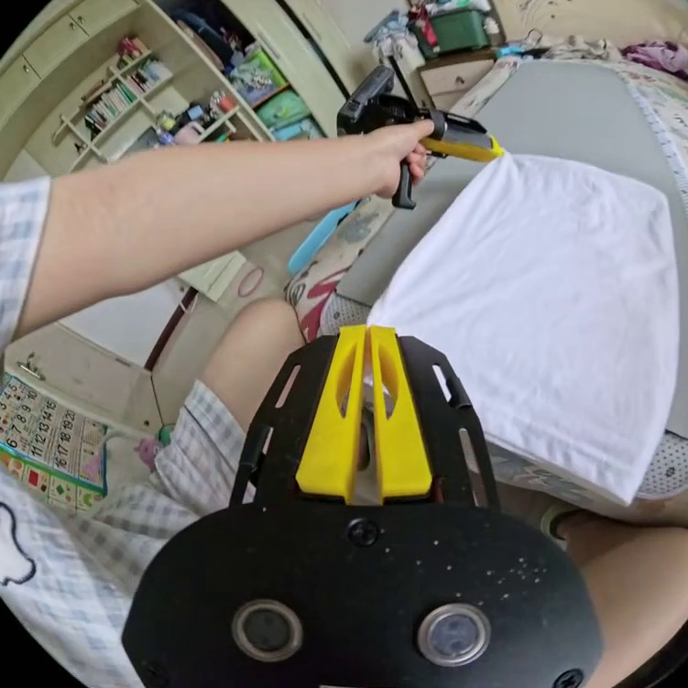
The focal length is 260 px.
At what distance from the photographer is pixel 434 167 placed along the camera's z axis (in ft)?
1.353

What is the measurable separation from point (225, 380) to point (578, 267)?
45.5 centimetres

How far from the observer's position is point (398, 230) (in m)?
0.365

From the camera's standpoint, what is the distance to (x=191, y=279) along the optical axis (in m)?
1.770

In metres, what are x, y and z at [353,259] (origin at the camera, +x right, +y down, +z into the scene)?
(0.013, -0.132, 0.392)

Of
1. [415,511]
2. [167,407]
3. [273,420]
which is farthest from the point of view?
[167,407]

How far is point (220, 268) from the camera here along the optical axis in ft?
6.237

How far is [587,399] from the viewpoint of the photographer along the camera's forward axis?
0.155 m

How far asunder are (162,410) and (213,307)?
984 millimetres

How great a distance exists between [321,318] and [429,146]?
0.918 ft

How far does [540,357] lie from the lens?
0.622 feet

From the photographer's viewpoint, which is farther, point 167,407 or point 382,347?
point 167,407

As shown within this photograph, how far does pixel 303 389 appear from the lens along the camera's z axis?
8.6 cm

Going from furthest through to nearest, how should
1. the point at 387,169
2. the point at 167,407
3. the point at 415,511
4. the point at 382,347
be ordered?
the point at 167,407, the point at 387,169, the point at 382,347, the point at 415,511

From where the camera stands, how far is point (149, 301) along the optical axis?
6.797 feet

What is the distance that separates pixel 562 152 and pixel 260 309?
0.604 metres

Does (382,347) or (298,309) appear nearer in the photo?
(382,347)

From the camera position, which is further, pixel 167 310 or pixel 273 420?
pixel 167 310

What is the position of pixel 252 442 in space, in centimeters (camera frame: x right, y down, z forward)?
(-2.8, 3.0, 7.3)

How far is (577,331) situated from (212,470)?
16.32 inches

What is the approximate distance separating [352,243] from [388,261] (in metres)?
0.109

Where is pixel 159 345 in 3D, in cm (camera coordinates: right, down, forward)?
(-191.5, 3.9, 231.0)

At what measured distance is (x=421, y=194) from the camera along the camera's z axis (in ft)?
1.277
